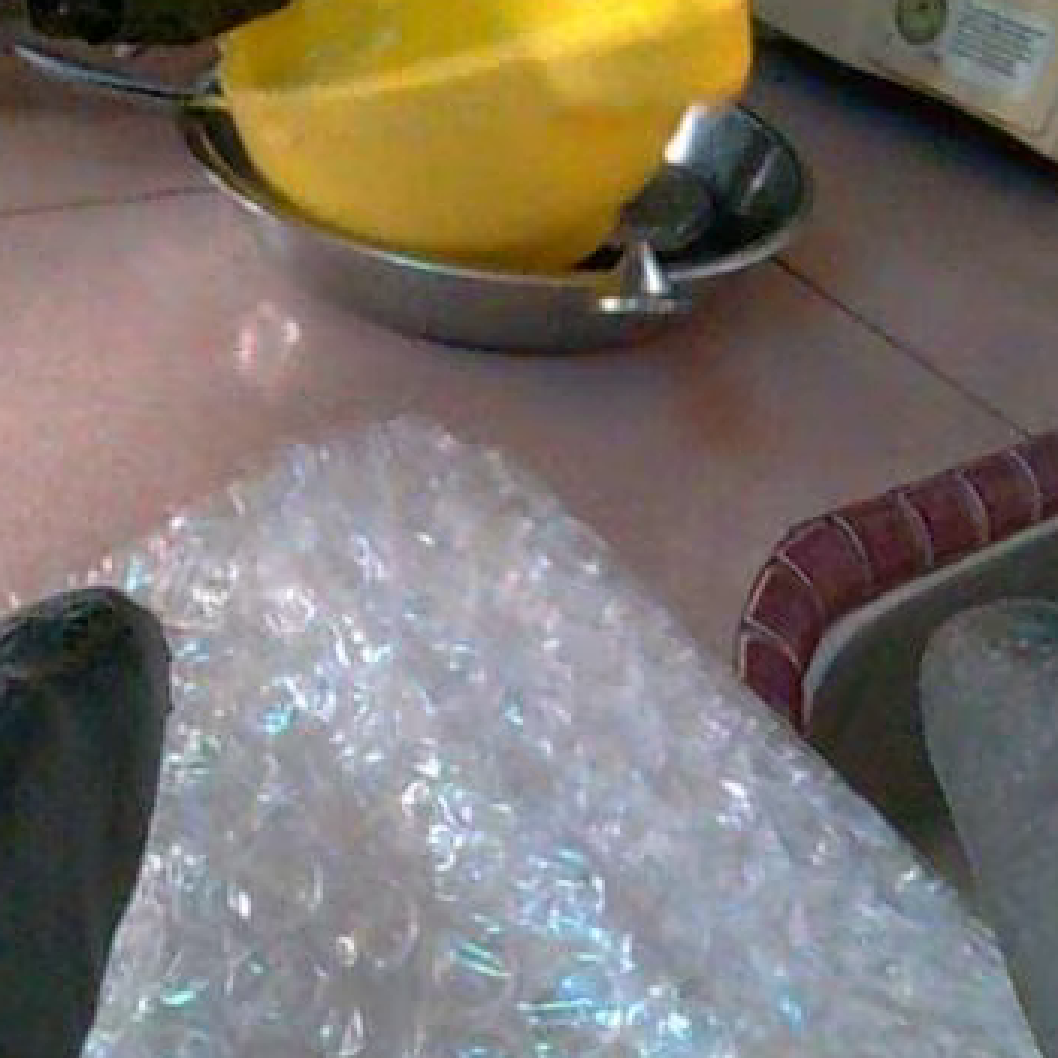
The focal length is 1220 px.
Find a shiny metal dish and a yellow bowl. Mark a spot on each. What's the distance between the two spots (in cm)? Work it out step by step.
Shiny metal dish: at (723, 210), depth ≈ 33.0 cm
Yellow bowl: at (470, 107), depth ≈ 24.9 cm
Offset across the image ≈ 6.7 cm
Depth offset = 33.0 − 24.9 = 8.1 cm
Straight-line distance = √(offset across the image² + depth offset²) = √(6.7² + 8.1²) = 10.5 cm
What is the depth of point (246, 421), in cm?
26.0
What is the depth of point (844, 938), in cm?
13.6
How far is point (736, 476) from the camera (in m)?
0.27
